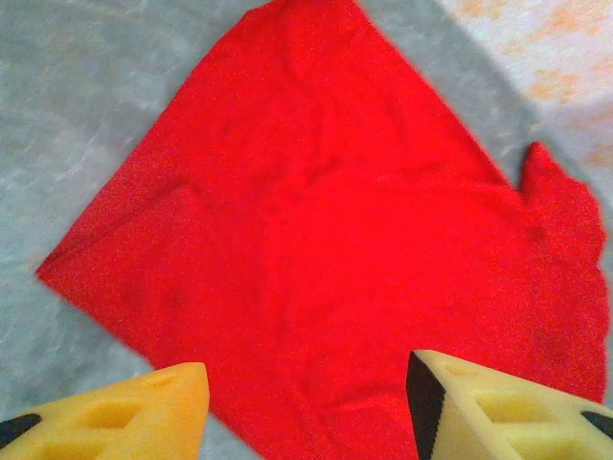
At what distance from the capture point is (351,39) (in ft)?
1.153

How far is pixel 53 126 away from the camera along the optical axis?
0.781 ft

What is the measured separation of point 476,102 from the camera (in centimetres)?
43.7

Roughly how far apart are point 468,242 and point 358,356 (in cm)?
17.9

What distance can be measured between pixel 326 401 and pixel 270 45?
0.299 m

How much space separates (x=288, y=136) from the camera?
0.315m

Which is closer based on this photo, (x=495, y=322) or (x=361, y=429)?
(x=361, y=429)

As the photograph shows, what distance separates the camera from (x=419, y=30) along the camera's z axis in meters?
0.401

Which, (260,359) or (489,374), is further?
(260,359)

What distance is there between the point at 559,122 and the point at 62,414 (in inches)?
23.46

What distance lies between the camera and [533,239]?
45.7 cm

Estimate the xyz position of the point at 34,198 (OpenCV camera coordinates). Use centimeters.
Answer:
(-16.5, -2.0, 23.1)

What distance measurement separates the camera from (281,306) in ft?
0.985

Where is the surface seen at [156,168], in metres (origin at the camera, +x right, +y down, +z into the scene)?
(-0.102, -0.044, 0.264)

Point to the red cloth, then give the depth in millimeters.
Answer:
(326, 192), 326 millimeters

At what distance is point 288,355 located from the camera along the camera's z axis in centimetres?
30.0

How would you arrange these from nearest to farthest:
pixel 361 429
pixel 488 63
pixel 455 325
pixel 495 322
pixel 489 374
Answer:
1. pixel 489 374
2. pixel 361 429
3. pixel 455 325
4. pixel 495 322
5. pixel 488 63

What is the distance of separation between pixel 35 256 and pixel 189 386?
0.209m
